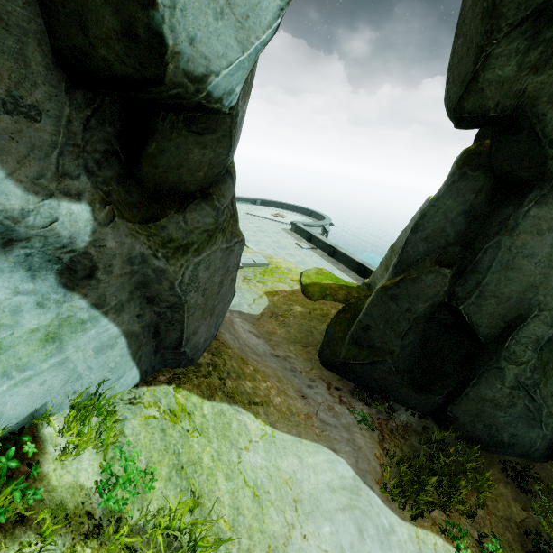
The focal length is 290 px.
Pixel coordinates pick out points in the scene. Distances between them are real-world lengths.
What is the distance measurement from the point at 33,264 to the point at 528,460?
990 cm

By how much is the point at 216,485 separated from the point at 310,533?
1.60m

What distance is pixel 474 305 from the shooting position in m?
6.14

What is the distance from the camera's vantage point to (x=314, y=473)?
187 inches

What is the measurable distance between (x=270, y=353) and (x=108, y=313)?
5.82 meters

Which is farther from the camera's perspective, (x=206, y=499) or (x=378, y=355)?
(x=378, y=355)

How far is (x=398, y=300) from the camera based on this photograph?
7123 millimetres

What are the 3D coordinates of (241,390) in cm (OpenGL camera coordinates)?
(-62, -202, -511)

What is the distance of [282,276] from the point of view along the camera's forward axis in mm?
15359

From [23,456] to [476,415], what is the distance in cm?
812

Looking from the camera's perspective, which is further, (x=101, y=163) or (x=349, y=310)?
(x=349, y=310)

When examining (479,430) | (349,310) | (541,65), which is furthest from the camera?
(349,310)

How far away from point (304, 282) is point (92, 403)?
1212 centimetres

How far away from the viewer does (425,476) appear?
598 centimetres

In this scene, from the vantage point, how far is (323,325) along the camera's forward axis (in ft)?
37.4

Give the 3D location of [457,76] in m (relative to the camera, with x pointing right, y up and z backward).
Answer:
(3.32, 3.67, -5.31)

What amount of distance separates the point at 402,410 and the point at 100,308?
7.76 metres

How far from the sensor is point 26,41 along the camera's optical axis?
1687 millimetres

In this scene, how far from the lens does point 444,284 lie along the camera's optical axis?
6386mm

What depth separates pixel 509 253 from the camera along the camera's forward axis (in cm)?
553

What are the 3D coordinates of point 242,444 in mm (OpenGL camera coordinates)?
(-500, -2459, -4201)

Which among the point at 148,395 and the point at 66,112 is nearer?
the point at 66,112

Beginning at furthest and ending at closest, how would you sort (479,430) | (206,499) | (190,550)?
(479,430)
(206,499)
(190,550)
